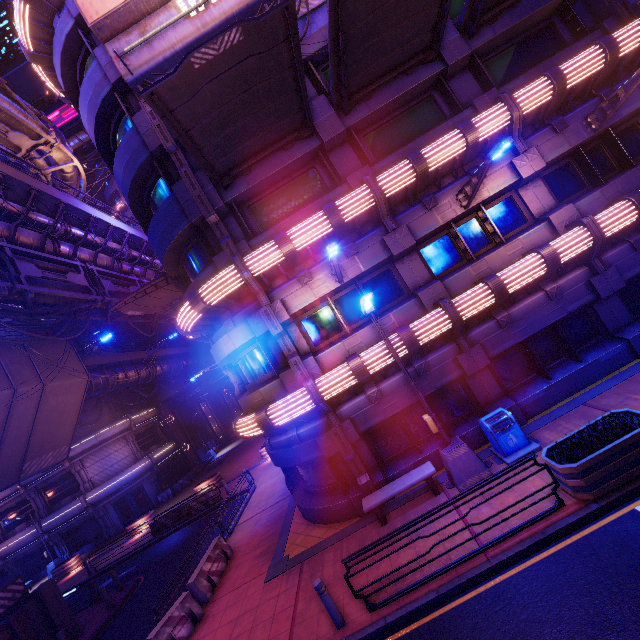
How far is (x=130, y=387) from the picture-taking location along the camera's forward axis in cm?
2625

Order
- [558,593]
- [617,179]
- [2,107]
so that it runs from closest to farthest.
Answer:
1. [558,593]
2. [617,179]
3. [2,107]

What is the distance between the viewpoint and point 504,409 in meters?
9.59

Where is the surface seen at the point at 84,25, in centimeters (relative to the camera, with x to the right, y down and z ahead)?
(-895, -1119, 1216)

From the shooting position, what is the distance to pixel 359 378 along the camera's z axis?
397 inches

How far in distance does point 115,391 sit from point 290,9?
2629 cm

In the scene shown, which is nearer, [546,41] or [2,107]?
[546,41]

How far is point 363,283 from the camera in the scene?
38.4ft

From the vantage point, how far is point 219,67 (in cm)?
772

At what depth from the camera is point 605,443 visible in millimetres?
6820

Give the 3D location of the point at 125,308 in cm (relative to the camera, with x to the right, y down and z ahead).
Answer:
(-1051, -62, 1730)

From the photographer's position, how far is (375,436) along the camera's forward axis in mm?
11539

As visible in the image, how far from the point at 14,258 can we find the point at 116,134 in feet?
23.1

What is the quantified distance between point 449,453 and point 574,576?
3776 millimetres

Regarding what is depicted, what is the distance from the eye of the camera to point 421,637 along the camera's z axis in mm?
6176

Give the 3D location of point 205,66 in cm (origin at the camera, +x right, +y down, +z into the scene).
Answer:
(-268, -594, 750)

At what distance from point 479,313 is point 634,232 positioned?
228 inches

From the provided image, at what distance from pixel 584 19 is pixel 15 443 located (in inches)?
1151

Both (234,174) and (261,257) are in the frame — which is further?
(234,174)

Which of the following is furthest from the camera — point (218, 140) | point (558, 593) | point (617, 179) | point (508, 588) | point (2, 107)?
point (2, 107)

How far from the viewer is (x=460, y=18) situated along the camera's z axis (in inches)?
424

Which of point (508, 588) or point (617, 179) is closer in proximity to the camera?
point (508, 588)

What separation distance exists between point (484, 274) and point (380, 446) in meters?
7.00
